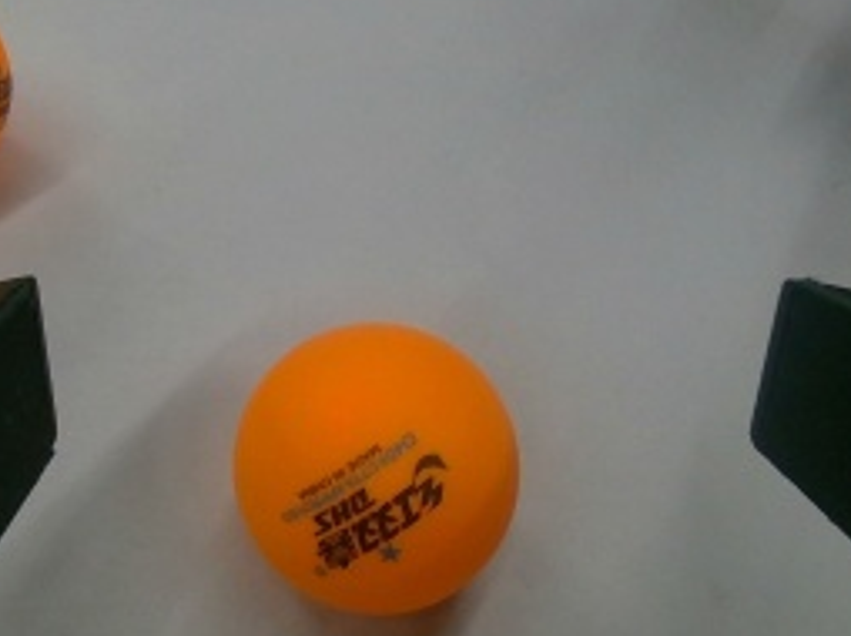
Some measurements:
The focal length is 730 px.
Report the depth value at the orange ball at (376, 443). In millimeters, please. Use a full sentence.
The camera sees the orange ball at (376, 443) at a depth of 86 millimeters.
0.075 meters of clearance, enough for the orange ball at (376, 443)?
yes
